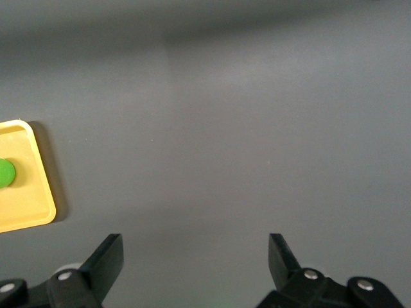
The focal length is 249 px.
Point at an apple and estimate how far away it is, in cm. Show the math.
Position in the image: (5, 173)
Endpoints: (8, 160), (8, 185)
Size in the image = 185 - 160 = 25 px
Real size ≈ 6.2 cm
Distance = focal length · real size / size in the image = 249 · 6.2 / 25 = 61.8 cm
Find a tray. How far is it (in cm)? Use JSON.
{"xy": [26, 192], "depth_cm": 64.1}
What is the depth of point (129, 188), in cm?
63.0
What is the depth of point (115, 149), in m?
0.617
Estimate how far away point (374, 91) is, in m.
0.579
